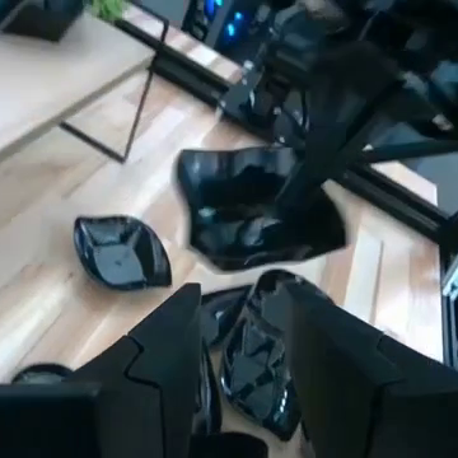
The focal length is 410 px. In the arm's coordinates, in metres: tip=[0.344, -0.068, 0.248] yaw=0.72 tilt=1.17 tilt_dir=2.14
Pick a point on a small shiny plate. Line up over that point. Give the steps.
Small shiny plate: at (258, 363)
Spot straight below the gripper: below the picture
Offset right in the picture ≈ 0.121 m
Offset up in the picture ≈ 0.118 m
Picture right, in the arm's axes = (cos(yaw), sin(yaw)) = (cos(0.72), sin(0.72)) = (0.752, 0.659)
Picture up, in the arm's axes = (-sin(yaw), cos(yaw)) = (-0.659, 0.752)
Move = offset right × picture right + offset up × picture up = 0.121 × (0.752, 0.659) + 0.118 × (-0.659, 0.752) = (0.013, 0.168) m
Target = tip + move = (0.344, -0.068) + (0.013, 0.168) = (0.357, 0.100) m
Distance to move = √(0.013² + 0.168²) = 0.169 m
Lined up to begin with (within 0.02 m)? 0.169 ≥ 0.02, so no
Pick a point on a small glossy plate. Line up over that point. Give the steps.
Small glossy plate: at (252, 333)
Spot straight below the gripper: below the picture
Offset right in the picture ≈ 0.117 m
Offset up in the picture ≈ 0.149 m
Picture right, in the arm's axes = (cos(yaw), sin(yaw)) = (cos(0.72), sin(0.72)) = (0.752, 0.659)
Picture up, in the arm's axes = (-sin(yaw), cos(yaw)) = (-0.659, 0.752)
Move = offset right × picture right + offset up × picture up = 0.117 × (0.752, 0.659) + 0.149 × (-0.659, 0.752) = (-0.010, 0.189) m
Target = tip + move = (0.344, -0.068) + (-0.010, 0.189) = (0.334, 0.121) m
Distance to move = √((-0.010)² + 0.189²) = 0.189 m
Lined up to begin with (within 0.02 m)? 0.189 ≥ 0.02, so no
